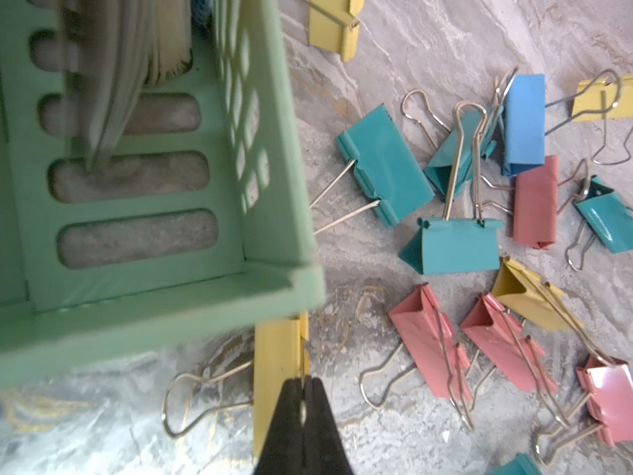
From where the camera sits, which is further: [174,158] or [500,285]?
[500,285]

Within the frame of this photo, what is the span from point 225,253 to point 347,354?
0.252ft

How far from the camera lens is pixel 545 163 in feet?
0.574

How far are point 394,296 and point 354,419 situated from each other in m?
0.061

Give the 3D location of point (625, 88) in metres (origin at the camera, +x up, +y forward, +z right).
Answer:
(0.089, 0.185, 0.197)

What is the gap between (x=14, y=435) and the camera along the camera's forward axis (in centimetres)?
9.4

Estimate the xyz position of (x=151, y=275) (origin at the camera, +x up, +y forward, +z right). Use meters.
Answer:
(-0.014, 0.105, -0.065)

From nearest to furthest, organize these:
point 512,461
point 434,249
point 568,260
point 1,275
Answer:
point 1,275, point 434,249, point 512,461, point 568,260

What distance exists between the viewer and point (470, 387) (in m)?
0.165

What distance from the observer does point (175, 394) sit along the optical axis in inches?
4.40

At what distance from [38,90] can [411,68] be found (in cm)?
17.7

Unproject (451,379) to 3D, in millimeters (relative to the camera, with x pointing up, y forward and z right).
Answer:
(-70, 149, 71)

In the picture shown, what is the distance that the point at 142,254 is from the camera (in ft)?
0.344

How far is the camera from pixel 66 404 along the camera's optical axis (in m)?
0.099

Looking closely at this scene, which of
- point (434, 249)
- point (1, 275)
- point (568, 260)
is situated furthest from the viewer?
point (568, 260)

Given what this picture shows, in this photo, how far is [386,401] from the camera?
14.6 centimetres

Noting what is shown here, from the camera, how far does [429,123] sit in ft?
0.546

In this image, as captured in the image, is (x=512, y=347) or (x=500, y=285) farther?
(x=500, y=285)

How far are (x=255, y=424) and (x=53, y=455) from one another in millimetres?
73

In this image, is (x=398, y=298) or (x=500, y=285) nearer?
(x=398, y=298)

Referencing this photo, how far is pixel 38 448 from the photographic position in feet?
0.314

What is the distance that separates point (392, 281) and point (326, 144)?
7.6cm

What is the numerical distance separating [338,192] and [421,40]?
106mm
